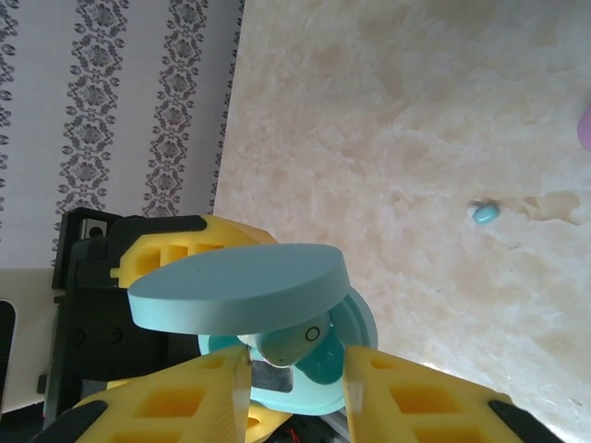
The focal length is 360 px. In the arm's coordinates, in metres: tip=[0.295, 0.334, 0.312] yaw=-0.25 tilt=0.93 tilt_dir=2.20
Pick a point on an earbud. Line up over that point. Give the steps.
Earbud: at (291, 340)
Where the gripper would land: (298, 362)
Offset right in the picture ≈ 0.000 m
Offset up in the picture ≈ 0.006 m
Picture right, in the arm's axes = (cos(yaw), sin(yaw)) = (cos(-0.25), sin(-0.25)) = (0.969, -0.247)
Picture up, in the arm's axes = (-sin(yaw), cos(yaw)) = (0.247, 0.969)
Move = offset right × picture right + offset up × picture up = 0.000 × (0.969, -0.247) + 0.006 × (0.247, 0.969) = (0.001, 0.006) m
New position = tip + move = (0.295, 0.334) + (0.001, 0.006) = (0.296, 0.340) m
Distance to move = √(0.001² + 0.006²) = 0.006 m
Lined up already (within 0.02 m)? 0.006 < 0.02, so yes
